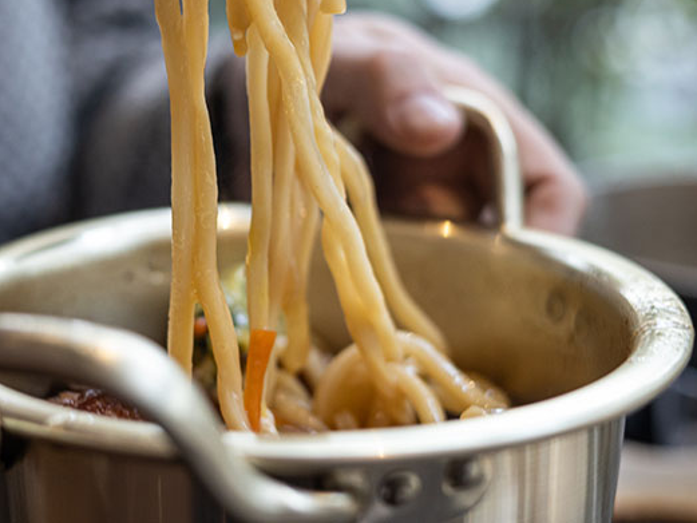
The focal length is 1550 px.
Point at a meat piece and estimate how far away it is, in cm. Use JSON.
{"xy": [96, 403], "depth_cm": 38.3}
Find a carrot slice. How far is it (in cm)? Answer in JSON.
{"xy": [257, 373], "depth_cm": 38.4}
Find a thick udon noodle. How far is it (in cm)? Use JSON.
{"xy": [285, 163], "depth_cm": 40.7}
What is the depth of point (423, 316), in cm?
43.0
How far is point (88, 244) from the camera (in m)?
0.422
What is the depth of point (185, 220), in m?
0.386
